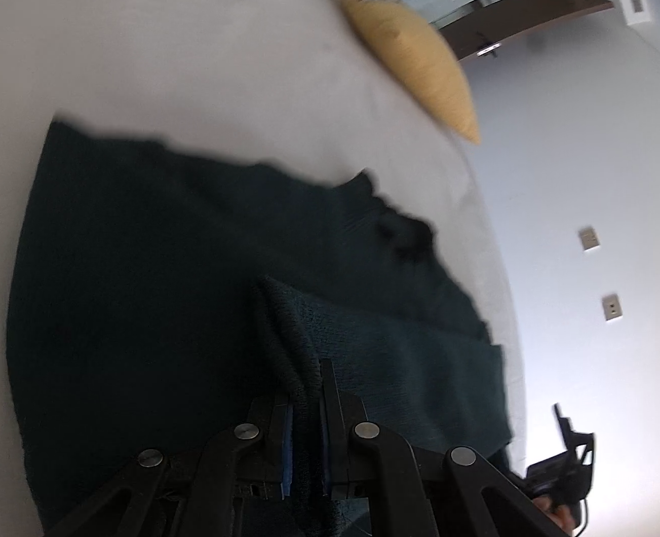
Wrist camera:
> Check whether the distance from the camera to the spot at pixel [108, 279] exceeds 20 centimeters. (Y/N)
N
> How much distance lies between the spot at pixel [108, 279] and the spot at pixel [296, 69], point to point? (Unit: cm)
24.6 centimeters
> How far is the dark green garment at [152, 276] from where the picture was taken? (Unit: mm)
99 millimeters
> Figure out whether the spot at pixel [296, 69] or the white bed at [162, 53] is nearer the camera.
the white bed at [162, 53]
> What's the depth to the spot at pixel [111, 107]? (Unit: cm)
10.2 centimeters
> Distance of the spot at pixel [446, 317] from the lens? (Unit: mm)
287 millimeters
